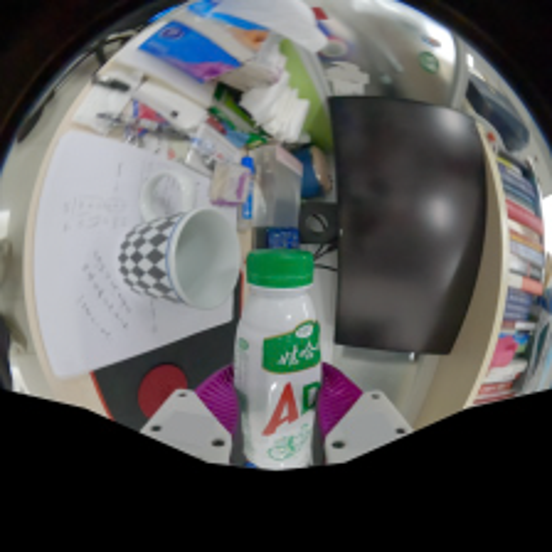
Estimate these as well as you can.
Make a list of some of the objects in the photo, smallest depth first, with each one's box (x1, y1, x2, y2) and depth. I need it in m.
1. checkered paper cup: [118, 209, 239, 308]; 0.195 m
2. black mat: [96, 286, 242, 431]; 0.286 m
3. black monitor: [330, 96, 485, 355]; 0.309 m
4. clear plastic box: [251, 145, 303, 227]; 0.355 m

